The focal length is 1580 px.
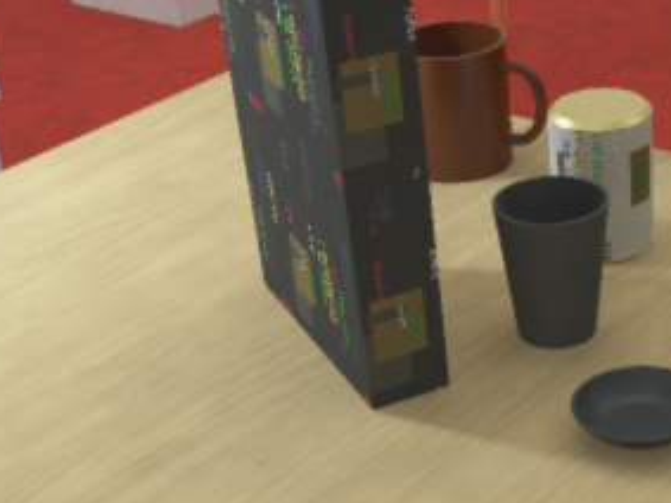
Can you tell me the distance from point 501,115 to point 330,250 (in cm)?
34.4

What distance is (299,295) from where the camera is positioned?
1.09 meters

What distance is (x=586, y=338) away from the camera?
104.6 centimetres

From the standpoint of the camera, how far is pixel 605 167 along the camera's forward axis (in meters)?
1.10

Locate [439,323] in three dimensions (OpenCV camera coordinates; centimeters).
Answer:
(6.5, 4.5, 99.6)

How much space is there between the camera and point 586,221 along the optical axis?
3.262ft

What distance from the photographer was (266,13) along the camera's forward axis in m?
0.98

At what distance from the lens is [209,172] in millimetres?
1373

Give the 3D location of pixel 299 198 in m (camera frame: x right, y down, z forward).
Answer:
(-0.022, -0.034, 1.025)

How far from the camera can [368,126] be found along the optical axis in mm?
925

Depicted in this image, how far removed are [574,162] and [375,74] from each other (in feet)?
0.81

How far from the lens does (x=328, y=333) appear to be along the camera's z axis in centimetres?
104.9

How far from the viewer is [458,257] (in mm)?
1179

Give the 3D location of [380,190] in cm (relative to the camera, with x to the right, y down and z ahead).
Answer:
(2.7, -3.6, 94.3)
